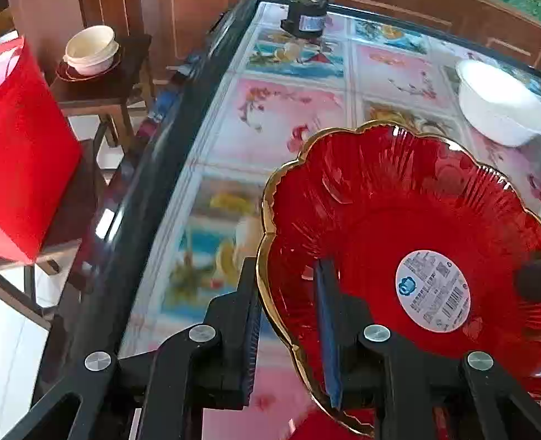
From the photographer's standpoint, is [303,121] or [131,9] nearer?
[303,121]

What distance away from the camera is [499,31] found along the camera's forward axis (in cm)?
96.6

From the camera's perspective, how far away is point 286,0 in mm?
504

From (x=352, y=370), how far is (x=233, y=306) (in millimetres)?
36

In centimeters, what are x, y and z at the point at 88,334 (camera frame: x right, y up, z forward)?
(-12.0, -7.8, 19.5)

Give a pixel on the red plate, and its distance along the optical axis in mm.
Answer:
(400, 214), 172 mm

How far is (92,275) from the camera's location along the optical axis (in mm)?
221

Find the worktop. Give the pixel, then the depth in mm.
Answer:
(291, 103), 350 mm

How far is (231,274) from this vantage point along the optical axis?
0.788ft

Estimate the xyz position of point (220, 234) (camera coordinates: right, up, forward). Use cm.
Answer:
(-3.8, -1.1, 25.7)

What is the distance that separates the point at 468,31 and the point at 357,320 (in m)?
1.392

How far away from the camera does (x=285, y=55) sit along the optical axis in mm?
408

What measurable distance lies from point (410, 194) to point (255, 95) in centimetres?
23.4

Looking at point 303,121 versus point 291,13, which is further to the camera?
point 291,13

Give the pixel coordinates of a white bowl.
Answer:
(500, 103)

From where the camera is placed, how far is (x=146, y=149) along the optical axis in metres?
0.293

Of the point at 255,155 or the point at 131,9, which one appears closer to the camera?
the point at 255,155

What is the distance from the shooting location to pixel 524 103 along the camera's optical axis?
1.165ft

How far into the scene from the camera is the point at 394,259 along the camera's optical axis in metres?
0.158

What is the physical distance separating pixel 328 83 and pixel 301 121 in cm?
8.5
